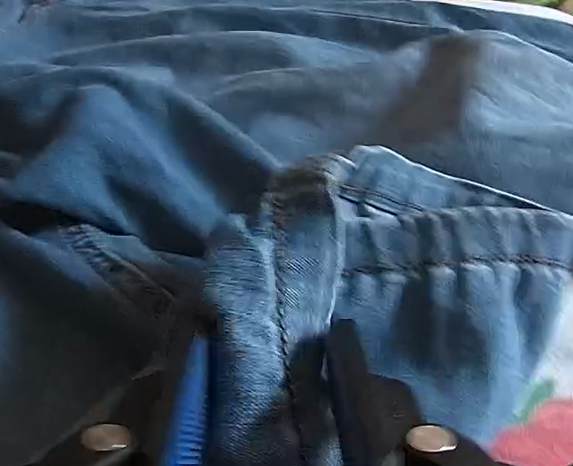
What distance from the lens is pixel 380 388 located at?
94mm

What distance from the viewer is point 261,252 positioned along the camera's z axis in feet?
0.392

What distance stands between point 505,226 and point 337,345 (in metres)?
0.071

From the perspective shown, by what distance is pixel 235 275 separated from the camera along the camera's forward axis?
0.116 m

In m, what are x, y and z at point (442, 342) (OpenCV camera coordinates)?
(0.041, 0.029, 0.145)

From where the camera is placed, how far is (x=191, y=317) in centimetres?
11.0

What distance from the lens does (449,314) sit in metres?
0.146

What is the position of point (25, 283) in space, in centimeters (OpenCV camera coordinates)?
(-9.3, 1.9, 18.9)

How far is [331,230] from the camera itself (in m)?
0.125

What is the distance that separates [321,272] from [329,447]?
38 mm

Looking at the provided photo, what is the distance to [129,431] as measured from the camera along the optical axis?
7.7 centimetres

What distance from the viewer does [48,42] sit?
1.104 ft

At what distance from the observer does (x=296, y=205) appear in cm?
12.5

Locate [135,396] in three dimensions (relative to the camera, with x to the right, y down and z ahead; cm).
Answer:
(-2.4, 2.6, 8.7)

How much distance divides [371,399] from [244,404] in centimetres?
2.7
